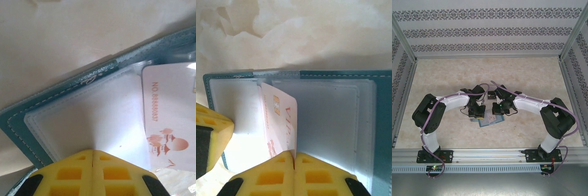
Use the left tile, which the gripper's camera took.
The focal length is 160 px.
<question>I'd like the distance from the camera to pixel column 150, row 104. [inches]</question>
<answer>3.5 inches.</answer>
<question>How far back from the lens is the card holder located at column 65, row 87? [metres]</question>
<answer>0.071 metres.</answer>
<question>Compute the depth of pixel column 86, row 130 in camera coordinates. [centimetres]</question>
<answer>8.5 centimetres.</answer>
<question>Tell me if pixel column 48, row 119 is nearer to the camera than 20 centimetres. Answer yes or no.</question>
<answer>Yes.</answer>
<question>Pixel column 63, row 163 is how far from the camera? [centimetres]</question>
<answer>7.2 centimetres.</answer>
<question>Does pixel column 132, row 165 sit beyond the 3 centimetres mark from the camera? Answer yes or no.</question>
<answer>Yes.</answer>
